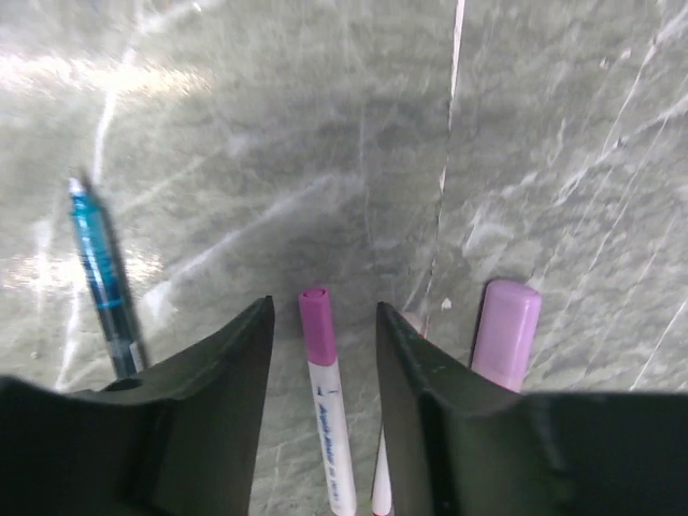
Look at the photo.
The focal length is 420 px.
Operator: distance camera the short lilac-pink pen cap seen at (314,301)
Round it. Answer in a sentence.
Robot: From the lens, the short lilac-pink pen cap seen at (314,301) is about 0.17 m away.
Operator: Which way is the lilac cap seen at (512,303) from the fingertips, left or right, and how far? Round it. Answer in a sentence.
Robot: The lateral shift required before the jaws line up with the lilac cap seen at (512,303) is 0.08 m to the right.
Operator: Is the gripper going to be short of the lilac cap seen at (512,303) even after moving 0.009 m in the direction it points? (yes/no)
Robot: Yes.
